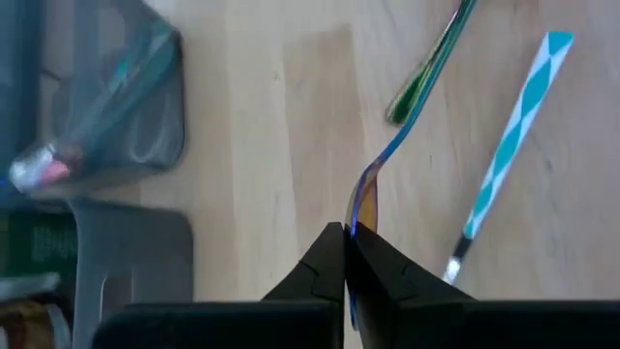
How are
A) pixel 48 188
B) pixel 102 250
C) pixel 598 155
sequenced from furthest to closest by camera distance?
pixel 48 188, pixel 102 250, pixel 598 155

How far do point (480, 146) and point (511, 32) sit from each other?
0.191ft

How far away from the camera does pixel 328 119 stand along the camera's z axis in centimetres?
19.0

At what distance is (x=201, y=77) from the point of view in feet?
0.78

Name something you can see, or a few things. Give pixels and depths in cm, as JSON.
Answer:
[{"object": "thin utensil", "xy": [360, 209], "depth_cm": 10.8}, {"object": "teal-and-white handle", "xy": [512, 126], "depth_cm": 14.2}, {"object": "green handle", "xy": [425, 72], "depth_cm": 16.8}]

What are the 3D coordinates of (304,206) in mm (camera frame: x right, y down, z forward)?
(-5, 18, 191)

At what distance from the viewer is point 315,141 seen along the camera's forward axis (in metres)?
0.19

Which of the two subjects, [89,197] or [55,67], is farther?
[55,67]

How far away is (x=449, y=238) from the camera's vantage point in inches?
6.16

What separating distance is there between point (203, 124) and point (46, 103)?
0.707 ft

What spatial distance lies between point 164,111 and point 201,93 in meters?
0.03

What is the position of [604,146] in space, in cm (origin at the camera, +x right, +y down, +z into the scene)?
(12.6, -1.3, 13.4)

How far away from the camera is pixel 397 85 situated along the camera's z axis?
0.571 feet

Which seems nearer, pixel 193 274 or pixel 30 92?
pixel 193 274

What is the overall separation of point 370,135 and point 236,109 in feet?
0.32

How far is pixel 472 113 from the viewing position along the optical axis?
0.16 metres

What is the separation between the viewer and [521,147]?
147mm

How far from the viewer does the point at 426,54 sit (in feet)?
0.55
